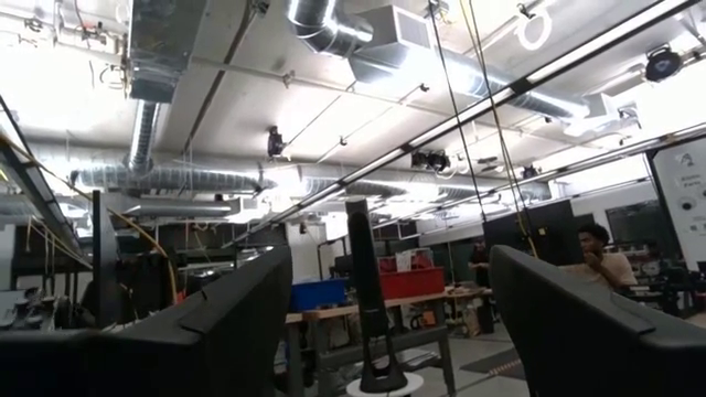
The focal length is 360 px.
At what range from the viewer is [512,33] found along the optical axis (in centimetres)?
302.9

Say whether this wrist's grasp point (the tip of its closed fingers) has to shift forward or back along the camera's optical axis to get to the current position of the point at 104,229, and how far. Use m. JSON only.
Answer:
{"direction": "forward", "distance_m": 0.870}

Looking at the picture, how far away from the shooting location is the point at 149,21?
1.945m

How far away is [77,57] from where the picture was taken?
101.27 inches

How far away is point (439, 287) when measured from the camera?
9.667 ft

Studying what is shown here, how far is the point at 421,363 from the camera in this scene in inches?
113.24

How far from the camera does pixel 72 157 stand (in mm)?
3493

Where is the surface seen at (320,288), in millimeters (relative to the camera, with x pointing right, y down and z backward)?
(-273, 669, -2736)

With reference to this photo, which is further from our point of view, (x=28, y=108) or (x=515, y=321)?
(x=28, y=108)

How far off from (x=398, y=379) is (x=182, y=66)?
2.265m

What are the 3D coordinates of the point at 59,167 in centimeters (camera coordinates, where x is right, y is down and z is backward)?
(-285.9, -32.0, -342.1)

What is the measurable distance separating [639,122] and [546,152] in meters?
1.180

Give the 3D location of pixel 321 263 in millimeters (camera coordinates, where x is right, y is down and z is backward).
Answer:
(-492, 886, -5098)

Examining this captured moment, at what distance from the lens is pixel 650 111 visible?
4453 millimetres

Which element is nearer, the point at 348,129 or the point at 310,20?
the point at 310,20

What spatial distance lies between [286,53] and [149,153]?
5.830 ft

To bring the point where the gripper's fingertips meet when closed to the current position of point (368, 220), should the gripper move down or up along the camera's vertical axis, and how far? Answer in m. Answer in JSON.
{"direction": "down", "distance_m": 0.086}

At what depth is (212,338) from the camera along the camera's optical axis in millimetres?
61

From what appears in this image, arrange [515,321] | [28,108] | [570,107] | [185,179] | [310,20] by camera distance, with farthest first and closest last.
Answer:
[185,179] → [570,107] → [28,108] → [310,20] → [515,321]

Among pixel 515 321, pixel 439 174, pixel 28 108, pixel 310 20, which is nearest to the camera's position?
pixel 515 321

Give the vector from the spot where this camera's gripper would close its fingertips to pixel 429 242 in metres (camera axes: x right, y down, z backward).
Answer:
(1.059, 0.590, -5.150)

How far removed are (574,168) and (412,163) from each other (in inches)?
90.97

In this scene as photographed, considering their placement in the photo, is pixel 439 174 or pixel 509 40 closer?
pixel 509 40

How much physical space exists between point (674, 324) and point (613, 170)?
19.901 ft

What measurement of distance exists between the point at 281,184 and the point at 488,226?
2791 mm

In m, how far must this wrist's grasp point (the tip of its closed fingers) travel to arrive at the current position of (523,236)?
2.575

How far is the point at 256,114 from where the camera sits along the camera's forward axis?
12.269ft
